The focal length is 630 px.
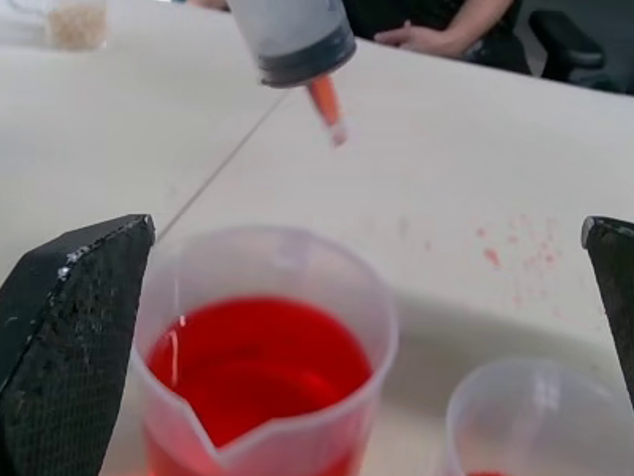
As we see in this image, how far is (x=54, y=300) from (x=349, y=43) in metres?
0.183

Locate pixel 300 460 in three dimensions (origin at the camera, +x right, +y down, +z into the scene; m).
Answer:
(-0.005, 0.070, 0.202)

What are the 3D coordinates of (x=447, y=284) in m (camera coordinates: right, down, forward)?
(0.078, 0.028, 0.378)

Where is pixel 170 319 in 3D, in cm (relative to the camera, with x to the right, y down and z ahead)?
(-5.8, 3.2, 25.0)

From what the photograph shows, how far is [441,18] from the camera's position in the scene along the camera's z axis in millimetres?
1068

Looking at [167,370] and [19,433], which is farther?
[167,370]

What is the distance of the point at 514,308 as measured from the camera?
368 mm

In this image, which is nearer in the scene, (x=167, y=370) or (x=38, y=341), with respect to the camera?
(x=38, y=341)

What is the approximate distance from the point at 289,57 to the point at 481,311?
0.205 metres

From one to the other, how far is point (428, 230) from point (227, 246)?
195mm

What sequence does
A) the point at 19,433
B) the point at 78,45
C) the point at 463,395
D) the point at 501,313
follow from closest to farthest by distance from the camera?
the point at 19,433
the point at 463,395
the point at 501,313
the point at 78,45

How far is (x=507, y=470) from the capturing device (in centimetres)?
25.3

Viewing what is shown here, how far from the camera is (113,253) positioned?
0.282ft

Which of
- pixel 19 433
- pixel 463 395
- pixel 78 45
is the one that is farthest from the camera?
pixel 78 45

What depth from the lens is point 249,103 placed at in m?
0.536

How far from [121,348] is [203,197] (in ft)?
1.124

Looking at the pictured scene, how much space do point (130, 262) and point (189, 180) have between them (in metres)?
0.352

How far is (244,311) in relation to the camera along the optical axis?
0.860 ft

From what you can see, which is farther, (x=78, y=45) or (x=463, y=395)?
(x=78, y=45)

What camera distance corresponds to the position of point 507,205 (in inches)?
17.85

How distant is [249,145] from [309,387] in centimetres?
26.3

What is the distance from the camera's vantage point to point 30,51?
57.6 cm

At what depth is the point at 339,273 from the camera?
0.248 meters
